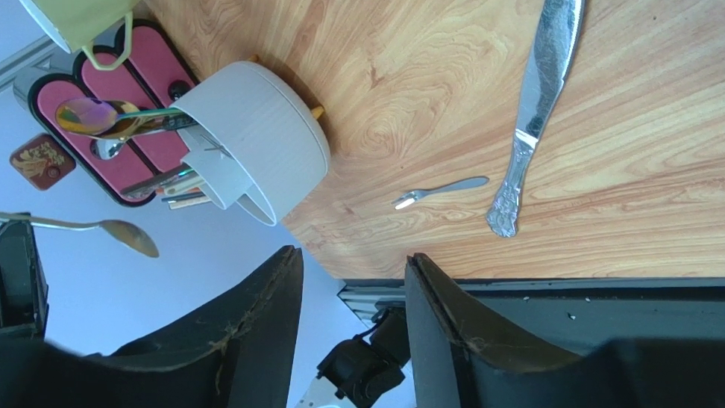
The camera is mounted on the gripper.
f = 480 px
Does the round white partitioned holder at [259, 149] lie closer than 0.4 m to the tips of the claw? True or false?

true

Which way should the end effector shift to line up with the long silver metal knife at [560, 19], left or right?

right

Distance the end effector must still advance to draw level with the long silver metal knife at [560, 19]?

4.3 in

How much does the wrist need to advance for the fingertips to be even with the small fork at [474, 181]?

5.9 in

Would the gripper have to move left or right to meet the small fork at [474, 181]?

right

